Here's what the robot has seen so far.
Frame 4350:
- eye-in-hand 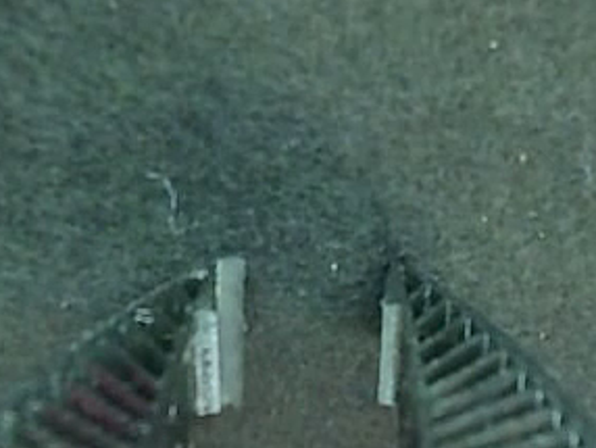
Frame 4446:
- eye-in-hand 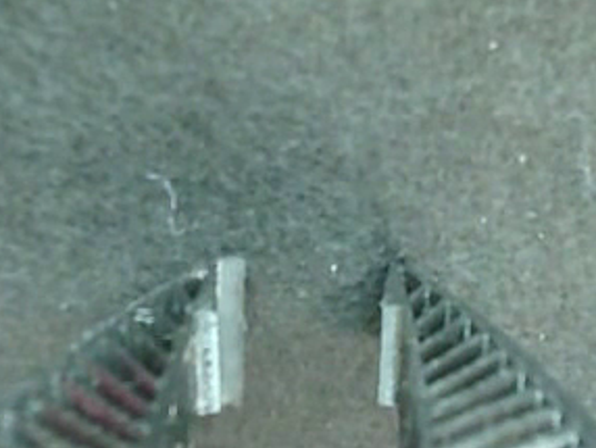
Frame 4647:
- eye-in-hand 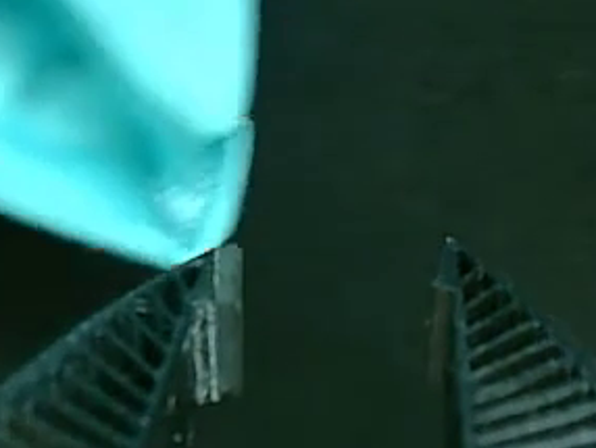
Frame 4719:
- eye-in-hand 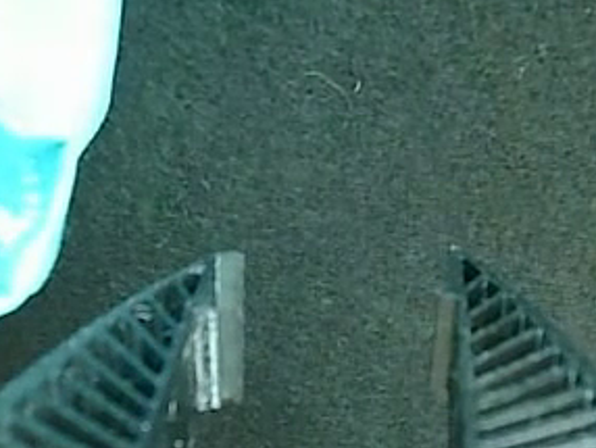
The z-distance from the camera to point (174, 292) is 12.5 centimeters.
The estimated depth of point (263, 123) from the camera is 20.4 centimeters.
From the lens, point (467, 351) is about 11.0 centimeters away.
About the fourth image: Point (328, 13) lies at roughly 19.6 centimeters from the camera.
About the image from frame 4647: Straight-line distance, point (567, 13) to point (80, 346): 14.2 centimeters.
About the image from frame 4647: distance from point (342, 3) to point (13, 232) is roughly 9.9 centimeters
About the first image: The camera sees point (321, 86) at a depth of 14.5 centimeters.
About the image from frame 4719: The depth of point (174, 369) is 11.0 centimeters.
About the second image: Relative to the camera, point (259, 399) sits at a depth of 16.1 centimeters.
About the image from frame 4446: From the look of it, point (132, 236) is 14.9 centimeters from the camera.
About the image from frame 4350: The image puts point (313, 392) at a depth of 15.8 centimeters.
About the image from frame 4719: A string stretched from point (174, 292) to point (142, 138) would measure 8.9 centimeters.
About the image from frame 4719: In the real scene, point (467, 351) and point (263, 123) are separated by 10.4 centimeters, point to point.
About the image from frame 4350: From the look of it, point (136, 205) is 14.8 centimeters from the camera.
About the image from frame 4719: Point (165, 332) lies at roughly 11.6 centimeters from the camera.
